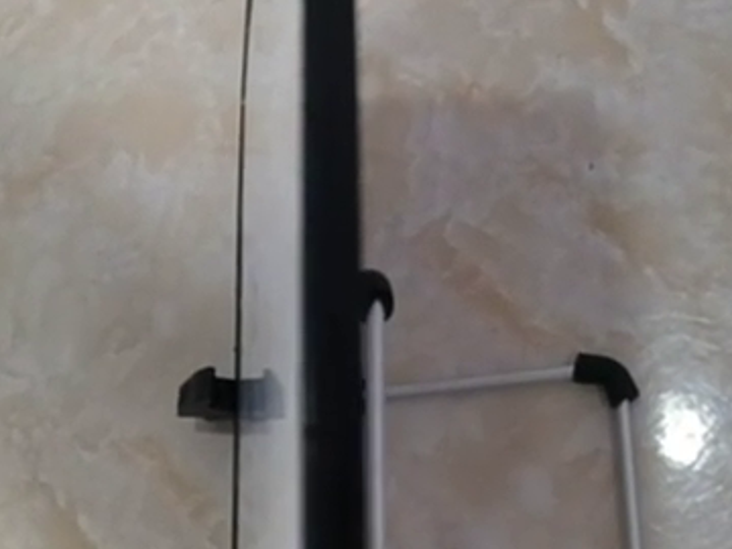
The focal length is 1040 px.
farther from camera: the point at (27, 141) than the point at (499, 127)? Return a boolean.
True

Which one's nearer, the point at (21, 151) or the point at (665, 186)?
The point at (665, 186)

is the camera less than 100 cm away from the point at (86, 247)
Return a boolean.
True

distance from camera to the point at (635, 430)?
About 35.9 cm

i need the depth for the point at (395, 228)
About 41.7 cm

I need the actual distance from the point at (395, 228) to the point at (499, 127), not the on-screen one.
About 5.9 cm

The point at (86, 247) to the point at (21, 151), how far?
About 7.4 cm

